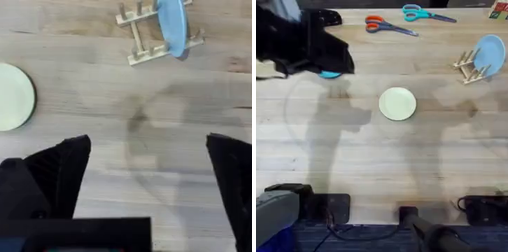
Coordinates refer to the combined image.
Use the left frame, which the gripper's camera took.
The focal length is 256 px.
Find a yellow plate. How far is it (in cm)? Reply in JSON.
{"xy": [1, 97], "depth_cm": 44.0}
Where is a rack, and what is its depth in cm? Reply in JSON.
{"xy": [157, 52], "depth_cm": 41.7}
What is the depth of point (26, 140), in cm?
44.5
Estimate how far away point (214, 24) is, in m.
0.429
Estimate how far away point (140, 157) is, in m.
0.444
